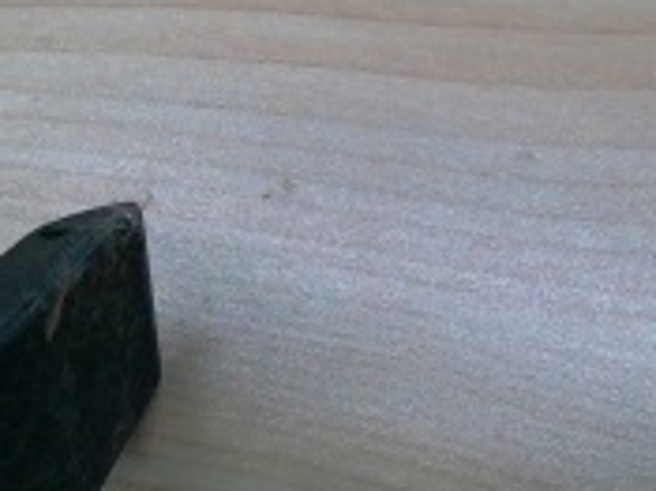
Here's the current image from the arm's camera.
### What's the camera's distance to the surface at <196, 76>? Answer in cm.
around 13 centimetres

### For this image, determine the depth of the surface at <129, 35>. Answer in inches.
around 5 inches

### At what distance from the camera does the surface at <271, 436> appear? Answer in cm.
around 11 centimetres

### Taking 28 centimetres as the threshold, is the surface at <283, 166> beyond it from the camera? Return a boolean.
false

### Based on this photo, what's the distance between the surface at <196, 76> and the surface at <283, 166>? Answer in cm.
around 2 centimetres

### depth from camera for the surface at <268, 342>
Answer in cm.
around 11 centimetres

